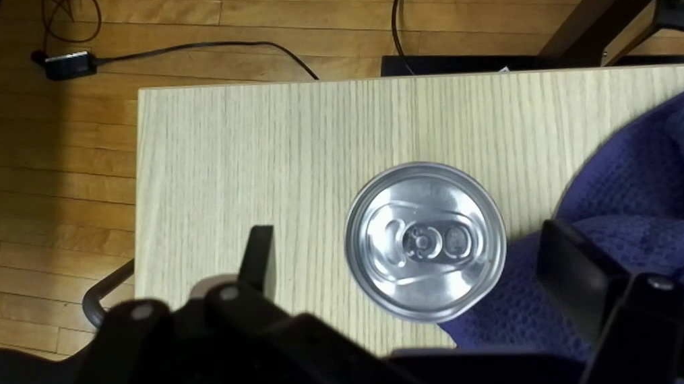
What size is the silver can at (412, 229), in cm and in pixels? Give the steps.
Real size ≈ 5.8 cm
Endpoints: (367, 184), (481, 298)
Size in the image = √((481 - 367)² + (298 - 184)²) = 161 px
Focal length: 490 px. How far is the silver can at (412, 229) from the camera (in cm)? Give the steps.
Distance from the camera = focal length × real size / size in the image = 490 × 5.8 / 161 = 17.7 cm
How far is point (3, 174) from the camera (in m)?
1.150
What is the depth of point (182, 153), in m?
0.294
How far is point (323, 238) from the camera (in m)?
0.282
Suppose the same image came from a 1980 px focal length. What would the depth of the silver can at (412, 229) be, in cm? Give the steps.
Distance from the camera = focal length × real size / size in the image = 1980 × 5.8 / 161 = 71.3 cm
